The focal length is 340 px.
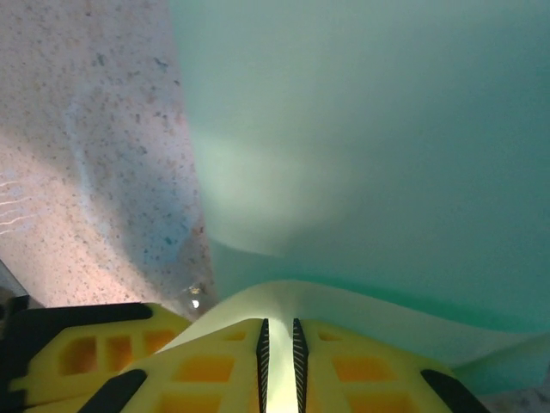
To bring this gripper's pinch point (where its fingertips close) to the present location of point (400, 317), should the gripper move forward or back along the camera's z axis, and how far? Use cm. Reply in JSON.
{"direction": "back", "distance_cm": 1.8}

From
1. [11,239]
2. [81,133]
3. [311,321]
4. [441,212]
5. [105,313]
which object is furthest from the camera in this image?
[11,239]

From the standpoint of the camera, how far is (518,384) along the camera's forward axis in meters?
0.065

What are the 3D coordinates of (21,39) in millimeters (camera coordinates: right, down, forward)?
(-133, -89, 173)

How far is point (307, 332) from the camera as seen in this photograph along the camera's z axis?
0.078 metres

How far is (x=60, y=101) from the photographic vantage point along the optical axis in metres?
0.164

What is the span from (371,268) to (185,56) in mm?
78

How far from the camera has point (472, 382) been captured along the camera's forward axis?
7.0 centimetres

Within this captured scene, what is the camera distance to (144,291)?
6.57 inches

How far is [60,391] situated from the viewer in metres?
0.090

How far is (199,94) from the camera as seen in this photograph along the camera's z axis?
3.87 inches

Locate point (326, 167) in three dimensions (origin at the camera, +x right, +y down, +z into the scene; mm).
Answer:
(12, -10, 78)

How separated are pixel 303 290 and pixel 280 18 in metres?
0.066

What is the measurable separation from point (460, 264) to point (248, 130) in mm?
59

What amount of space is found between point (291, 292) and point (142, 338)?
5.3 centimetres

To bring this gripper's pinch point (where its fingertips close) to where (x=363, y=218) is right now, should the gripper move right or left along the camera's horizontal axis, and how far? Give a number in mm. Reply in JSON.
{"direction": "right", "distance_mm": 18}

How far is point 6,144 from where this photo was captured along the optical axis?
25.4 centimetres

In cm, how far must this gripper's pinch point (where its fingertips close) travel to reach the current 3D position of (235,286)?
2.9

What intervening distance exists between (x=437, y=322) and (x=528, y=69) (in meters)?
0.050

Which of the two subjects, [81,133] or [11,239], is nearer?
[81,133]

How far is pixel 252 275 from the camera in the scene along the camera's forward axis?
0.108m

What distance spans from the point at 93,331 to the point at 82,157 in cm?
10.1

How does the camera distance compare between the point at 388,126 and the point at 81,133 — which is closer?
the point at 388,126

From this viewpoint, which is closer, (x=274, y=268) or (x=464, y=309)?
(x=464, y=309)

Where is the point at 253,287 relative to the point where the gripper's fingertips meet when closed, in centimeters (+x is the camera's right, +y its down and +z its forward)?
(-0.8, -1.1, 1.0)

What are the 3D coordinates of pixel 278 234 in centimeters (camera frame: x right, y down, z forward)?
(0.0, 0.7, 9.5)

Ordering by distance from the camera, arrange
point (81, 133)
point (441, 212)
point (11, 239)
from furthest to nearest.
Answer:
point (11, 239) → point (81, 133) → point (441, 212)
